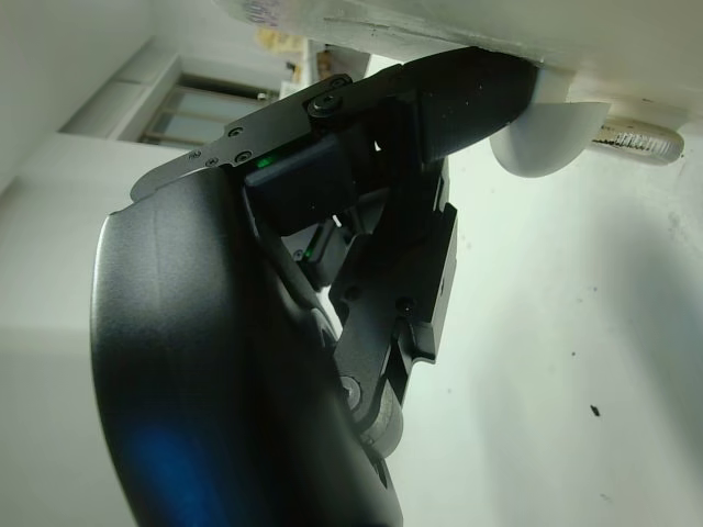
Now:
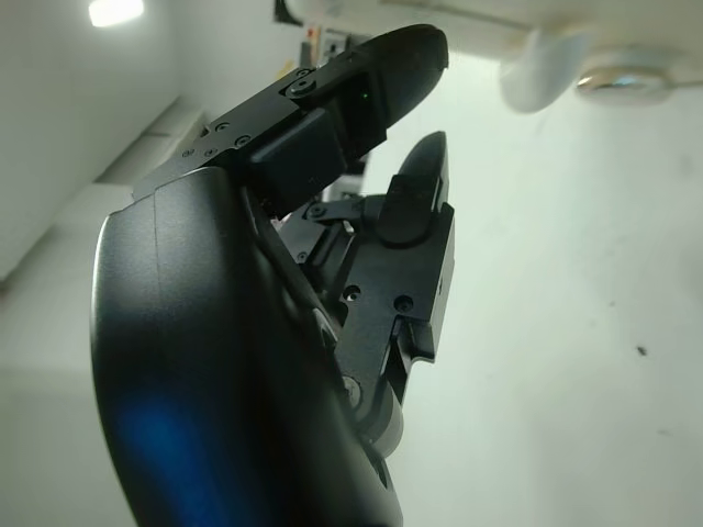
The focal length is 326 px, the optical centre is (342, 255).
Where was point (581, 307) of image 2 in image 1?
[478, 362]
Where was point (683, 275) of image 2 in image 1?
[567, 360]
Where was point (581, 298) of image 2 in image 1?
[478, 353]
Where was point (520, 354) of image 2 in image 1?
[428, 391]
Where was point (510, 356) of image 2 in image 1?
[420, 391]
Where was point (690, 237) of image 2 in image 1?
[574, 323]
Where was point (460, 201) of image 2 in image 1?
hidden
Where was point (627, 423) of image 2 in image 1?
[516, 489]
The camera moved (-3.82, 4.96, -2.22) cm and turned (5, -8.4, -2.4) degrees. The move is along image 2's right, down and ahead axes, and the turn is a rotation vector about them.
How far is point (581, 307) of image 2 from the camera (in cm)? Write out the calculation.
Same point in image 1: (478, 362)
Lens distortion: small
Corrected for the turn = (478, 362) rotated by (-5, 8.4, 2.4) degrees = (539, 412)
Disparity in y = 412 - 307 = 105 px
Pixels from centre = 412 - 255 = 157 px
Depth = (focal length * move down - pixels from centre * move ahead) / disparity = (326 * 4.96 - 157 * (-2.22)) / 105 = (1616.96 - (-348.54)) / 105 = 1965.5 / 105 = 18.7 cm
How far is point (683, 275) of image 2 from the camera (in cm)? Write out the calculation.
Same point in image 1: (567, 360)
Lens distortion: too large to triangulate
Depth by eye ≈ 13.6 cm
